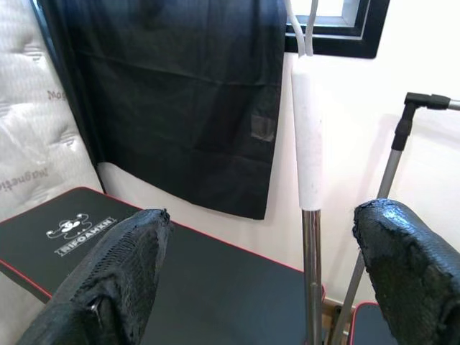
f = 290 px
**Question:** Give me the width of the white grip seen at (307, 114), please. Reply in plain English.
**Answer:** 1.9 centimetres

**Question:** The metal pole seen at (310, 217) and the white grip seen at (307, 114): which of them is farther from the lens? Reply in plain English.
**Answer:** The more distant is the metal pole.

